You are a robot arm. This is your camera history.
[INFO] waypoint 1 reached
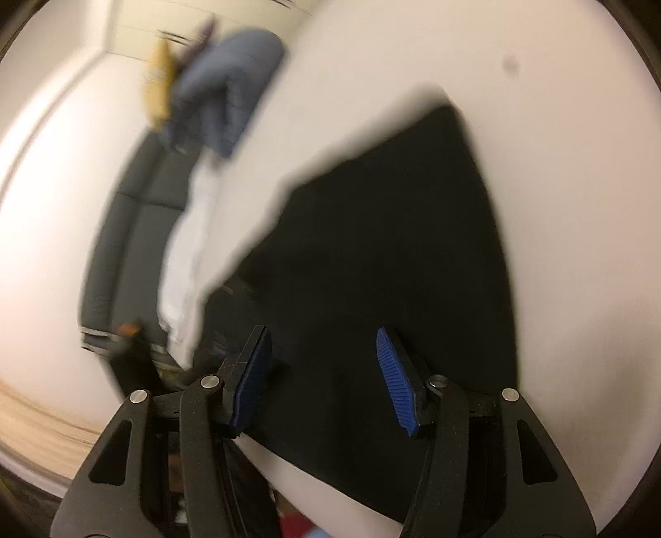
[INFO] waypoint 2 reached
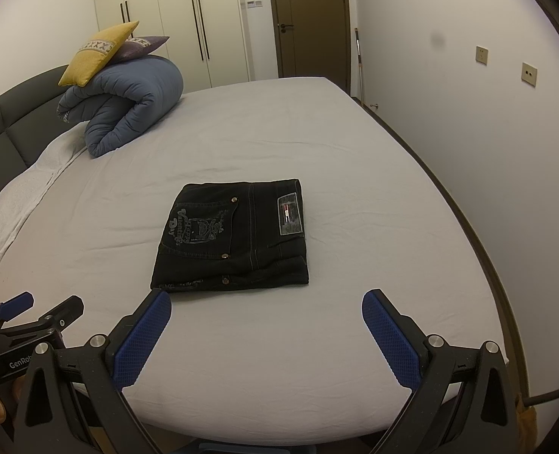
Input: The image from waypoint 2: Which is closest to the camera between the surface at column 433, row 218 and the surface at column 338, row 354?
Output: The surface at column 338, row 354.
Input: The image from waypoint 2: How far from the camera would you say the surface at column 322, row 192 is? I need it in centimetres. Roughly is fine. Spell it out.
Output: Forty-nine centimetres.
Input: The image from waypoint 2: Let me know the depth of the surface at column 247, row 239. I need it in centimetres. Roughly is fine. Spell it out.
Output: Thirty-nine centimetres.
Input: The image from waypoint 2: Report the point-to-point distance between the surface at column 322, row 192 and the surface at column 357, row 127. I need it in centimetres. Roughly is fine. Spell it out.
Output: Thirty-eight centimetres.
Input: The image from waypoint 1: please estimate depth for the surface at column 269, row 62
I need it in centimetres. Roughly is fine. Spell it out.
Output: Seventy-nine centimetres.
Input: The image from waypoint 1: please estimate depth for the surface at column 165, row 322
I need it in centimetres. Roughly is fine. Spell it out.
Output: One hundred six centimetres.
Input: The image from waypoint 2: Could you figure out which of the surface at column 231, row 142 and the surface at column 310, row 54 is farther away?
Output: The surface at column 310, row 54.
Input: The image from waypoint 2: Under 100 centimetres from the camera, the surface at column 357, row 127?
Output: Yes.
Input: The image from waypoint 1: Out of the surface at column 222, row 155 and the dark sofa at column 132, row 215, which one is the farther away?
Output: The dark sofa at column 132, row 215.
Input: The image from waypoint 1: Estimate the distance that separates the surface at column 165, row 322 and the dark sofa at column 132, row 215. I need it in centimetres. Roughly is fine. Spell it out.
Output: Eighty-three centimetres.
